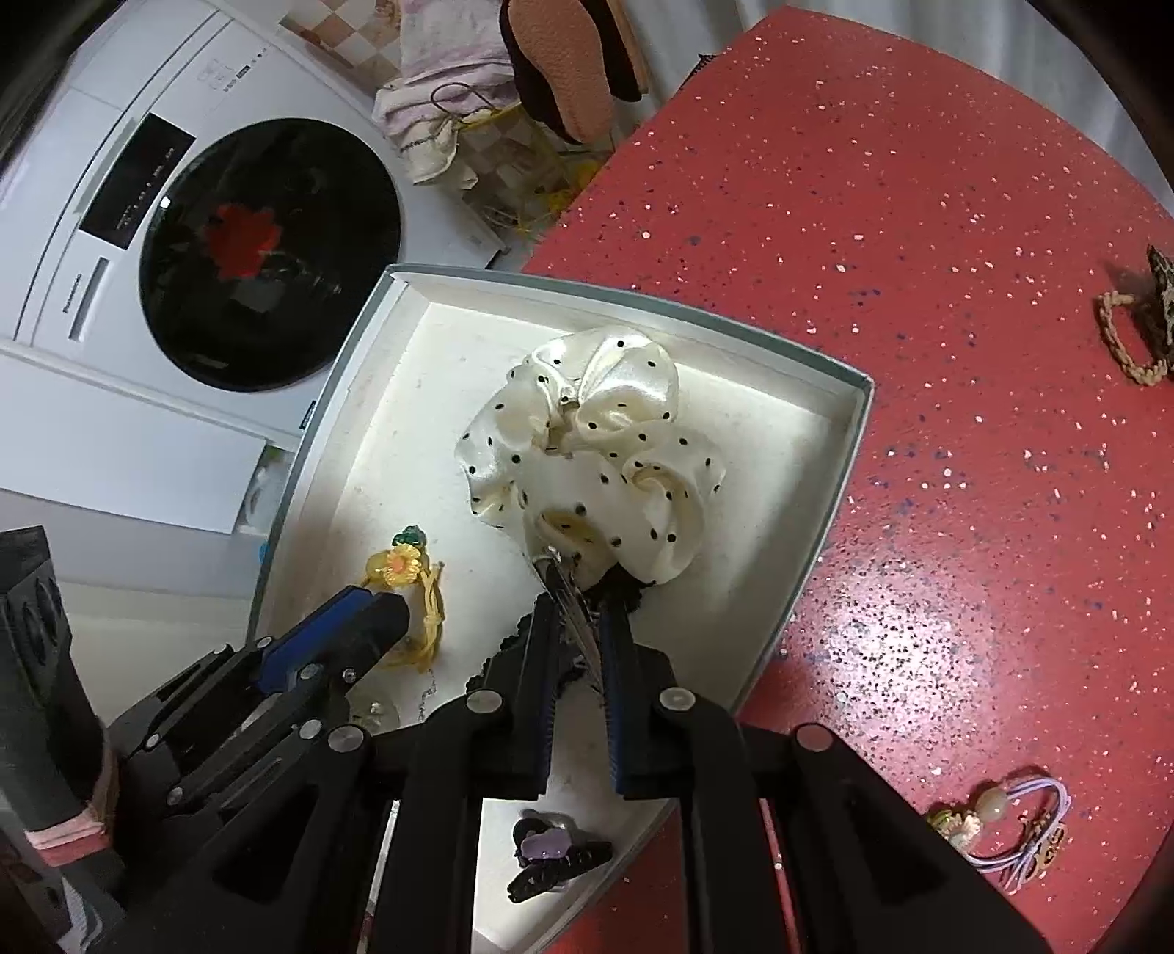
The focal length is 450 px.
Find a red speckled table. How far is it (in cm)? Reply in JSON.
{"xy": [918, 257], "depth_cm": 12.2}
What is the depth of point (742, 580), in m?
0.134
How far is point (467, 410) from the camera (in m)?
0.187
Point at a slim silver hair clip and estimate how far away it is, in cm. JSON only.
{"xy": [569, 588], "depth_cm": 12.6}
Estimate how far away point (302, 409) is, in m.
0.768
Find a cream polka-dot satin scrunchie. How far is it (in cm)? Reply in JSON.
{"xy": [595, 456], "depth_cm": 11.2}
